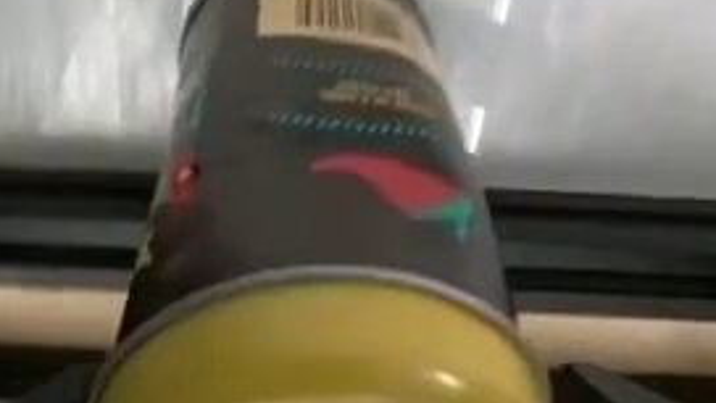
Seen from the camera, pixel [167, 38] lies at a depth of 17.7 cm.
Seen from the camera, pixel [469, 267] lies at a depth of 8.9 cm.
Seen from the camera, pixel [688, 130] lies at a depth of 20.0 cm.
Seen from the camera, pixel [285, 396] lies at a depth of 7.1 cm.
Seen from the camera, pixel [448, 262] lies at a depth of 8.7 cm.
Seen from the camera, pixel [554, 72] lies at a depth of 19.1 cm.
